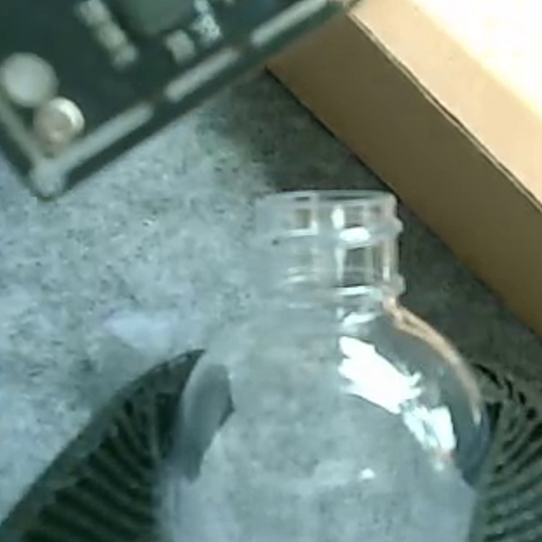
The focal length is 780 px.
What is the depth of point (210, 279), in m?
0.180
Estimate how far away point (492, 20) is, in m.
0.246
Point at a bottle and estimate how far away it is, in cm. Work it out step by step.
Position in the image: (330, 441)
Opposite edges: (180, 418), (485, 418)
Size in pixels = 485 − 180 = 305 px
True size ≈ 4.2 cm
Distance = focal length × true size / size in pixels = 780 × 4.2 / 305 = 10.7 cm
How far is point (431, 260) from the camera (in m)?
0.201
